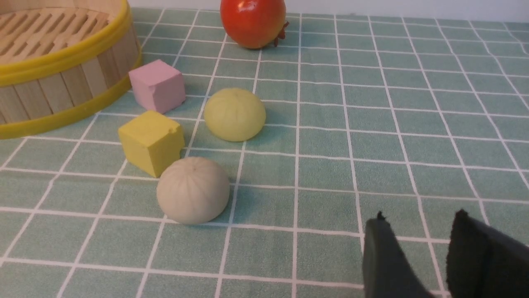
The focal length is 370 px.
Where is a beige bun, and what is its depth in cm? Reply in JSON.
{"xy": [193, 190], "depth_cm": 25.7}
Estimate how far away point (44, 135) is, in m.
0.353
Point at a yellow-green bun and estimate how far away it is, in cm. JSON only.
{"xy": [234, 114], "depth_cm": 32.5}
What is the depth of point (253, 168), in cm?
32.3
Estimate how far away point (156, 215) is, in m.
0.287
